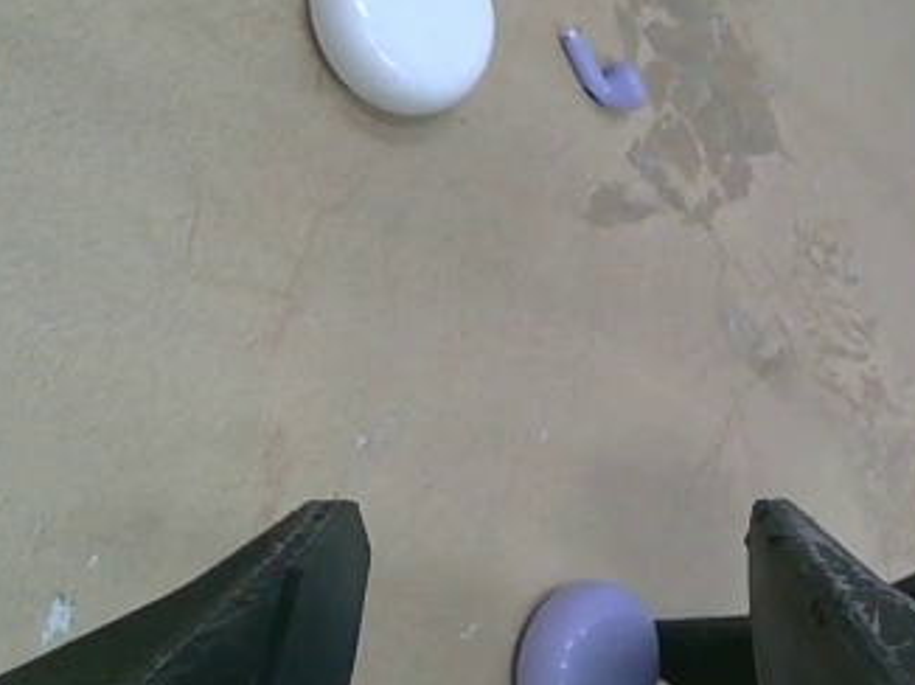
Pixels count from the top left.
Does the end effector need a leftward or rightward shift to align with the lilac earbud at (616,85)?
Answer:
Hmm, right.
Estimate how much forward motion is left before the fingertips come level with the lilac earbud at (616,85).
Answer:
7.8 in more.
